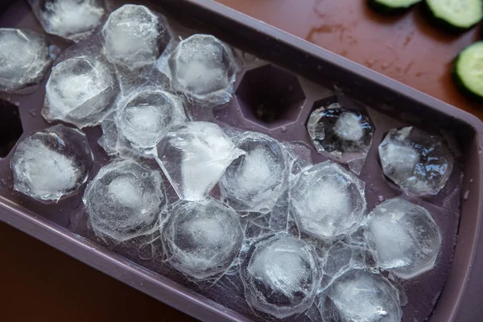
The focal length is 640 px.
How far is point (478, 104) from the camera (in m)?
0.243
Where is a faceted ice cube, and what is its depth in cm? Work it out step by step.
Location: (142, 121)
Edges: (104, 147), (179, 98)
Size in the image = √((179 - 104)² + (147 - 98)²) = 90 px
True size ≈ 2.9 cm
Depth = focal length · true size / size in the image = 640 · 2.9 / 90 = 20.6 cm
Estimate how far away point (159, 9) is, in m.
0.220
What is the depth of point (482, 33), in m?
0.252
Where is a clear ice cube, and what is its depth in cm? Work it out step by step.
Location: (196, 158)
Edges: (173, 187), (220, 127)
Size in the image = √((220 - 173)² + (187 - 127)²) = 76 px
True size ≈ 2.4 cm
Depth = focal length · true size / size in the image = 640 · 2.4 / 76 = 20.2 cm
